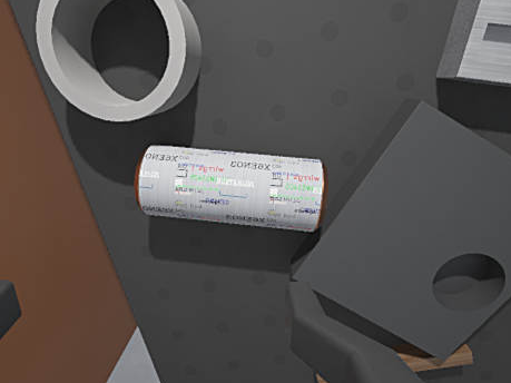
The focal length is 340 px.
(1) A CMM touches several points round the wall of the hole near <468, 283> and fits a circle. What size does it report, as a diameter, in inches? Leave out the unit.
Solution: 2.1
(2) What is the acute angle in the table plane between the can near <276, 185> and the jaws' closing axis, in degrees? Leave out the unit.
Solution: 3
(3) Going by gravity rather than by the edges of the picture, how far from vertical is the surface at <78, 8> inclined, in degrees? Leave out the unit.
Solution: 0
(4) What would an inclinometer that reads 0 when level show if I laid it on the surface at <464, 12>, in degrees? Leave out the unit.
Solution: 90
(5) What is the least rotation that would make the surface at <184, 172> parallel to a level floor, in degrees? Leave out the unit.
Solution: 35
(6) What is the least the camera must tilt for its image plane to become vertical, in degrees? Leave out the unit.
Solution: 72
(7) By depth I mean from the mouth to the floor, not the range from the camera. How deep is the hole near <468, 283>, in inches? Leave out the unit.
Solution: 0.9
